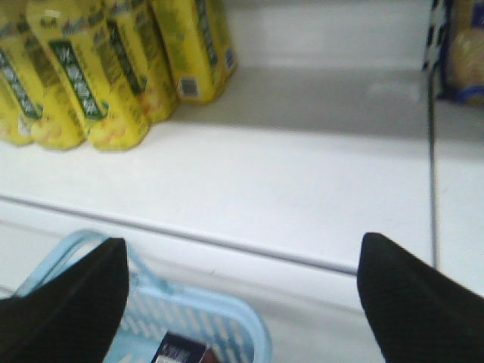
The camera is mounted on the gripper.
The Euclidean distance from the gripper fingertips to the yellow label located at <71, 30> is 313 millimeters.
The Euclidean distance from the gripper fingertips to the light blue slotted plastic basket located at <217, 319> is 266 millimeters.
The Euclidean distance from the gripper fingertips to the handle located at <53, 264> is 226 millimeters.
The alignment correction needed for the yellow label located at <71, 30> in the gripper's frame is 152 millimeters left and 68 millimeters up.
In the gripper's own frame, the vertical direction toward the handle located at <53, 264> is down.
